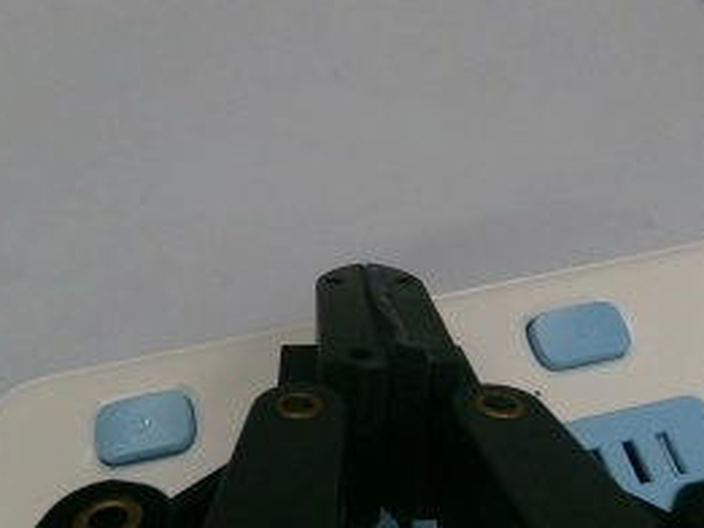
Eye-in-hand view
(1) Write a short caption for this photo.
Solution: Black gripper above a power strip
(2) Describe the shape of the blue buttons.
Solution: Rounded rectangles
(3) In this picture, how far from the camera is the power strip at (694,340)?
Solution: 0.111 m or so.
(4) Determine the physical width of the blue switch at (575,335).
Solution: Best guess: 0.012 m.
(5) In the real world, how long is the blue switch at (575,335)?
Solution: It's about 0.019 m long.
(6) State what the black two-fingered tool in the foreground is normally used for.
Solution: Grasping and moving objects
